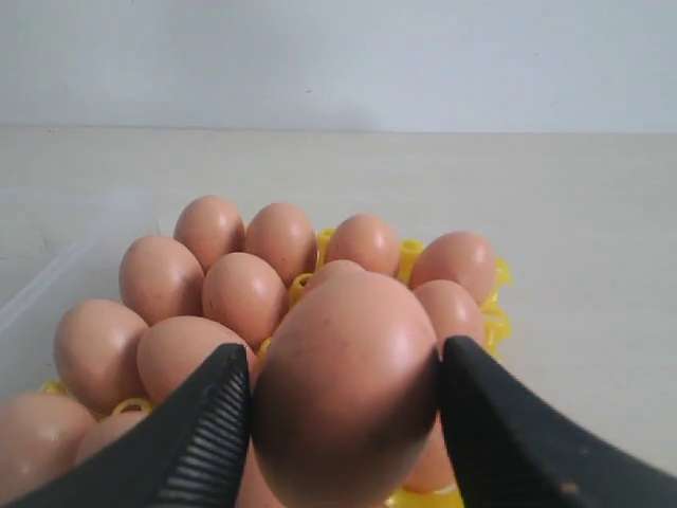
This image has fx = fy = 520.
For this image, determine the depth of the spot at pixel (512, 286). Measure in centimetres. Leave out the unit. 34.6
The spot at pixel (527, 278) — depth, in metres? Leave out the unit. 0.352
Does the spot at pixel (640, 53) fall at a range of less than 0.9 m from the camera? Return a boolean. True
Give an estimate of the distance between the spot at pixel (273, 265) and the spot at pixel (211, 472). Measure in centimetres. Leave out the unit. 19.9
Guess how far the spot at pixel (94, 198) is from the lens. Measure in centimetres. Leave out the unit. 32.9
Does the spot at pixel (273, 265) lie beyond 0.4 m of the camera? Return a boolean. False
